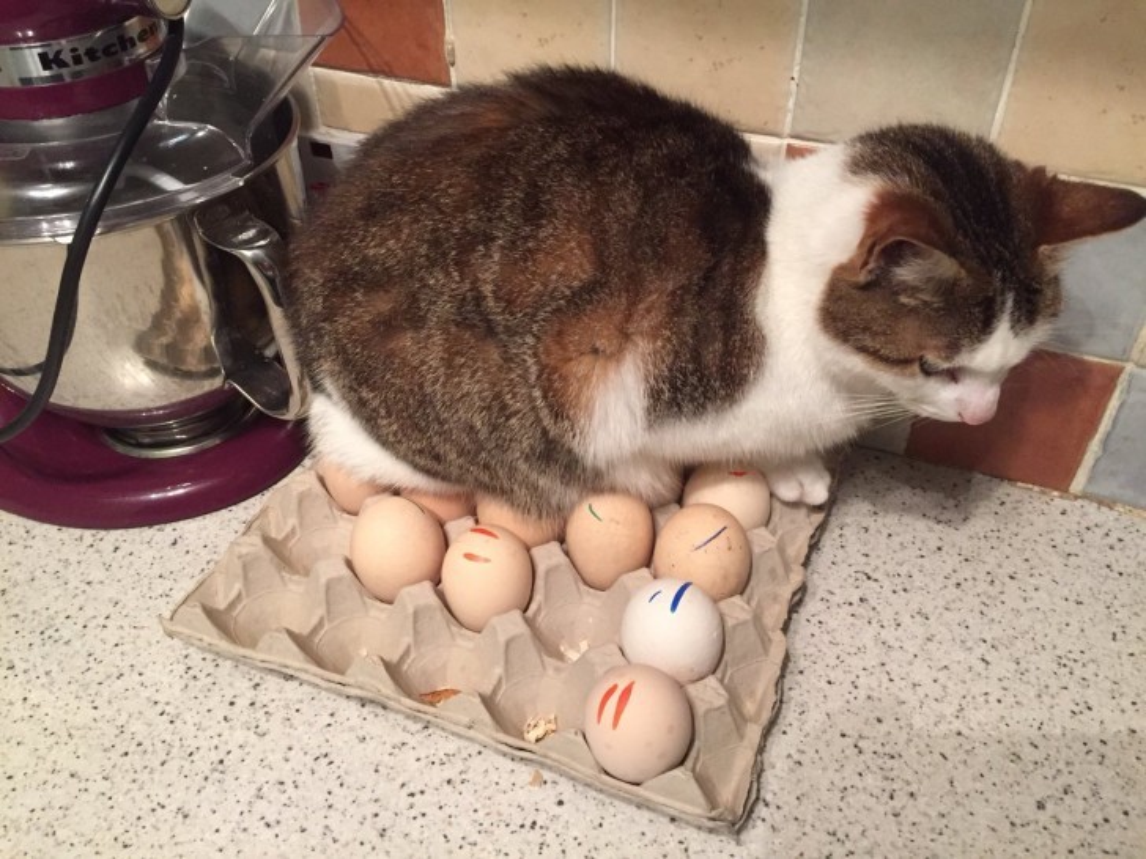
Q: distance between the tabby and white cat at 658,290 and the cardboard egg tray at 507,659?
A) 107 millimetres
B) 179 millimetres
C) 64 millimetres
D) 38 millimetres
=> B
Q: distance between the egg at 638,722 and the egg with blue mark at 672,630?
A) 91 millimetres
B) 47 millimetres
=> B
Planning a pinch grasp: is the tabby and white cat at 658,290 narrower than the 100 millimetres finger gap?
A) No
B) Yes
=> A
Can you estimate how wide the egg at 638,722 actually is?
A) 382 millimetres
B) 188 millimetres
C) 93 millimetres
D) 46 millimetres
=> D
